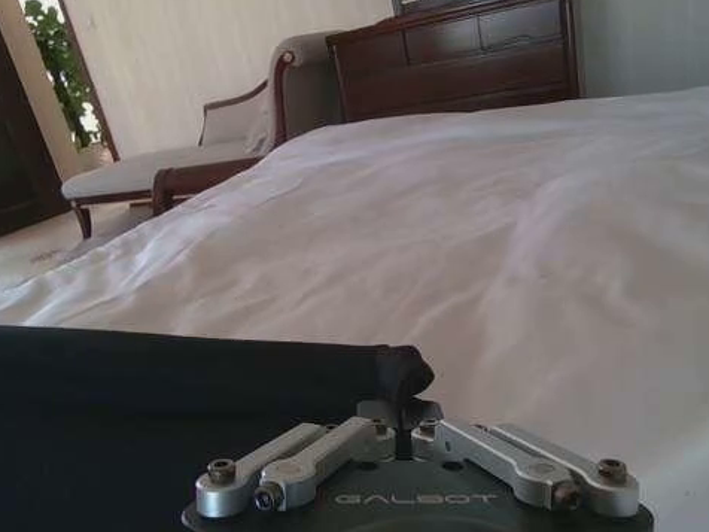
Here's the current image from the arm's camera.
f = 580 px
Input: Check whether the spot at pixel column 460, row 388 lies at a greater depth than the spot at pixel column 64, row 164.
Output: No
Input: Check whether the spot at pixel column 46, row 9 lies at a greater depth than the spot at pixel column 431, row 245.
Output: Yes
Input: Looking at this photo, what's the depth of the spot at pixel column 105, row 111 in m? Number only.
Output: 4.30
